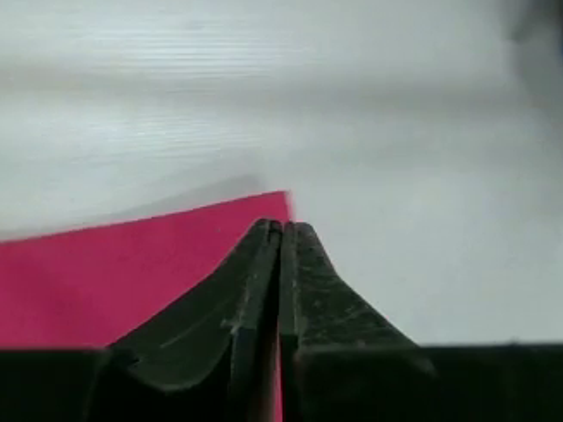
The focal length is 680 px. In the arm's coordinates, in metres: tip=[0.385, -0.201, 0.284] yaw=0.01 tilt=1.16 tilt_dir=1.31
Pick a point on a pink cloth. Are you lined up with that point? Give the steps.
Pink cloth: at (74, 288)
Where the gripper would land if it went straight down: (52, 269)
Offset right in the image: about 0.014 m
Offset up in the image: about -0.010 m
Image right, in the arm's axes = (cos(yaw), sin(yaw)) = (cos(0.01), sin(0.01)) = (1.000, 0.010)
Image up, in the arm's axes = (-sin(yaw), cos(yaw)) = (-0.010, 1.000)
Move = offset right * image right + offset up * image up = 0.014 * (1.000, 0.010) + (-0.010) * (-0.010, 1.000) = (0.014, -0.010) m
Goal = tip + move = (0.385, -0.201) + (0.014, -0.010) = (0.399, -0.211) m
Length of the move = sqrt(0.014^2 + (-0.010)^2) = 0.017 m
Lined up (within 0.02 m)? 0.017 < 0.02, so yes
